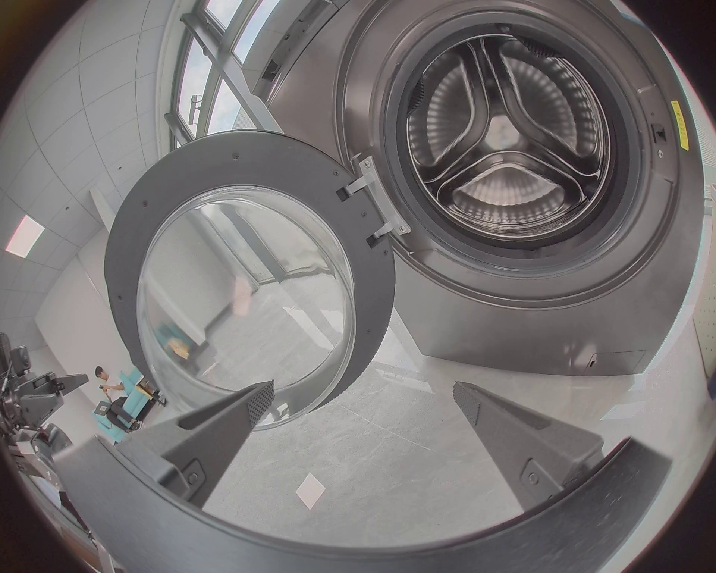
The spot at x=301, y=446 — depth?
501 millimetres

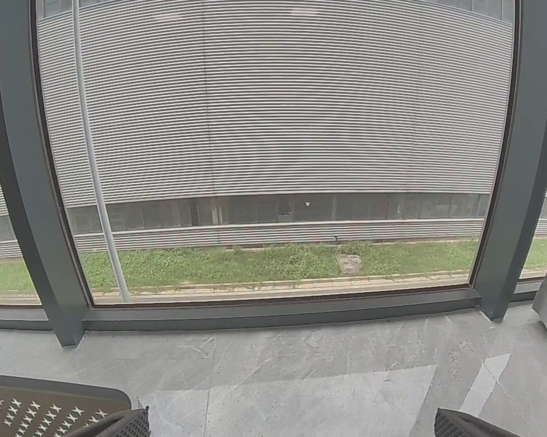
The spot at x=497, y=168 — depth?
898 millimetres

